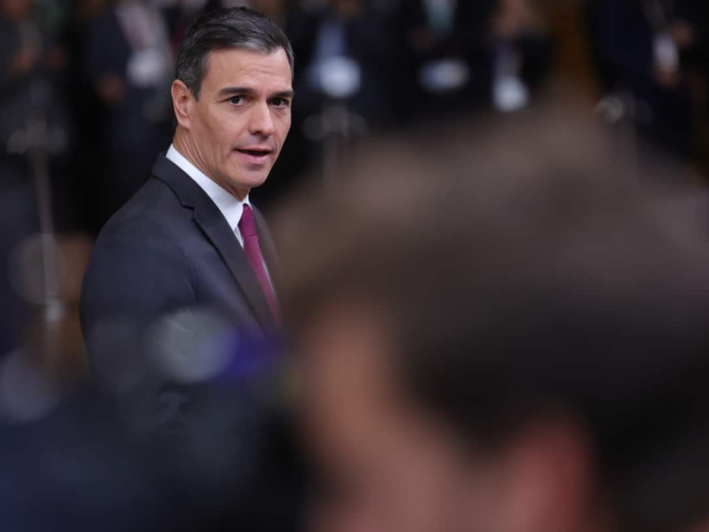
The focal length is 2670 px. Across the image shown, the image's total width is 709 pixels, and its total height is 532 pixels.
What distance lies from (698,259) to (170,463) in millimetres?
363

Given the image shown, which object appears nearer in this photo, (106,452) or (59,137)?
(106,452)

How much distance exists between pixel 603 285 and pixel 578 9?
15773 millimetres

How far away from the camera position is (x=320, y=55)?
47.6ft

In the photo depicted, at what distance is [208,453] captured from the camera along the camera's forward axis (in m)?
1.71

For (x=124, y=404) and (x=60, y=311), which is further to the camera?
(x=60, y=311)

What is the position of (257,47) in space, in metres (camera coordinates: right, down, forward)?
(-0.20, -0.44, 5.39)

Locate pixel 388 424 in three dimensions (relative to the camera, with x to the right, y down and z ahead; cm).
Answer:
(2, 10, 165)

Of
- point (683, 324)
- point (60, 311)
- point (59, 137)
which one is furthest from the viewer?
point (59, 137)

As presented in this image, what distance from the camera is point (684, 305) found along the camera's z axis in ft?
5.28

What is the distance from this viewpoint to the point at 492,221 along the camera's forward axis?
1.62 meters

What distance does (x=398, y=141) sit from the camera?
1.79 meters

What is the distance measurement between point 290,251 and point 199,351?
233 millimetres

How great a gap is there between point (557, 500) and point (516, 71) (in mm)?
13401

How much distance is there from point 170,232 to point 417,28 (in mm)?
10423

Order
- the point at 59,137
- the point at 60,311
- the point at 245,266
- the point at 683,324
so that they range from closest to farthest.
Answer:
the point at 683,324, the point at 245,266, the point at 60,311, the point at 59,137

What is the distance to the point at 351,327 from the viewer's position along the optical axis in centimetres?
166

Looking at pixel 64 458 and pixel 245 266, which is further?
pixel 245 266

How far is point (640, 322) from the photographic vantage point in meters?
1.59

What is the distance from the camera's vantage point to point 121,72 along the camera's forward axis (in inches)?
573

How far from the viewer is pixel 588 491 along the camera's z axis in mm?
1660

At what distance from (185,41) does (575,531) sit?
12.9 ft

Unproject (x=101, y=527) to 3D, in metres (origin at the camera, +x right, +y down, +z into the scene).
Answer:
(-0.16, 0.17, 1.70)
